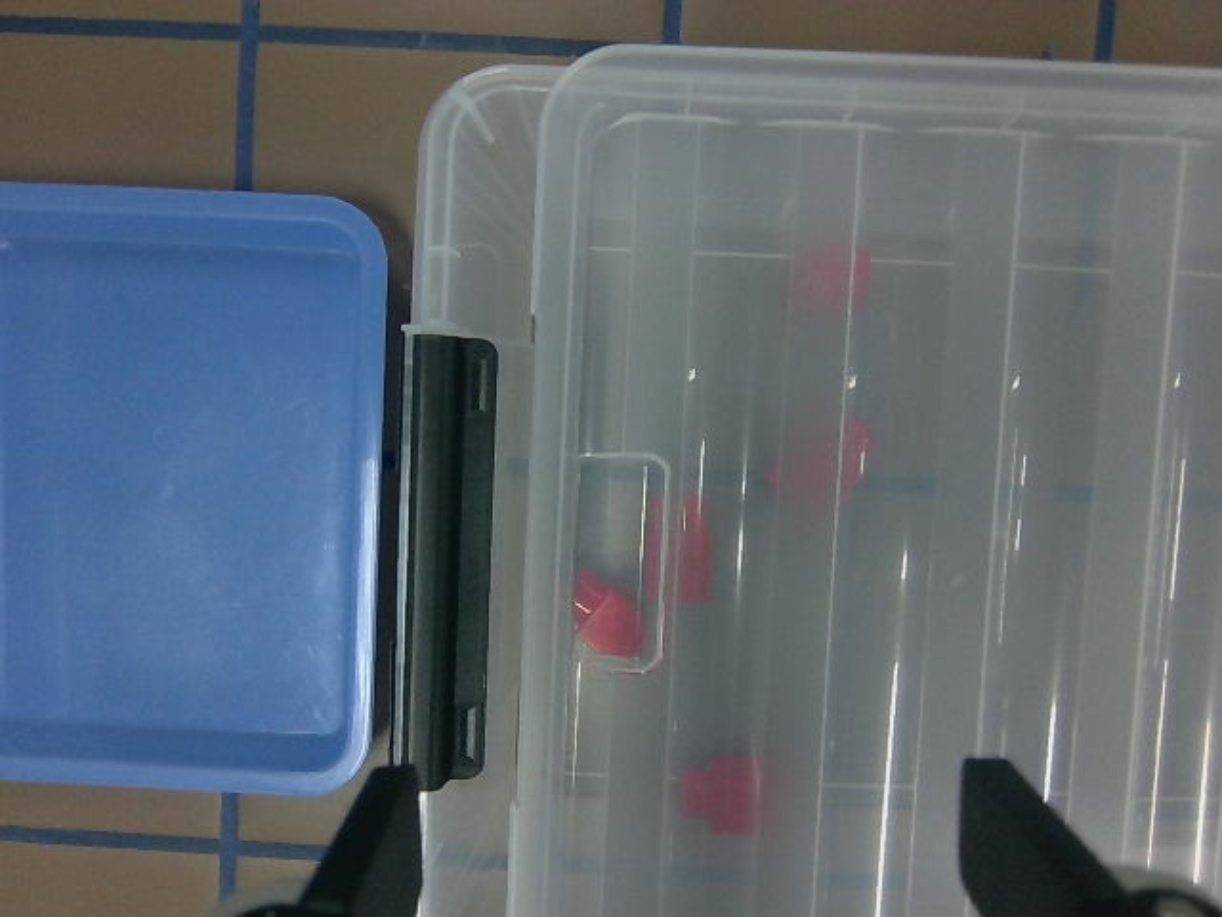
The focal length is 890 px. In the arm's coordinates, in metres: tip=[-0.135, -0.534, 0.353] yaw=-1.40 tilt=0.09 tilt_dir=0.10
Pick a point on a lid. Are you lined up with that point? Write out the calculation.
Lid: at (193, 335)
Spot straight below the gripper: (642, 562)
Error right in the picture ≈ -0.253 m
Error up in the picture ≈ 0.130 m
Picture right, in the arm's axes = (cos(yaw), sin(yaw)) = (cos(-1.40), sin(-1.40)) = (0.170, -0.985)
Picture up, in the arm's axes = (-sin(yaw), cos(yaw)) = (0.985, 0.170)
Move = error right · picture right + error up · picture up = -0.253 · (0.170, -0.985) + 0.130 · (0.985, 0.170) = (0.085, 0.271) m
New position = tip + move = (-0.135, -0.534) + (0.085, 0.271) = (-0.050, -0.263) m
Length of the move = √(0.085² + 0.271²) = 0.284 m
Lined up (within 0.02 m)? 0.284 ≥ 0.02, so no
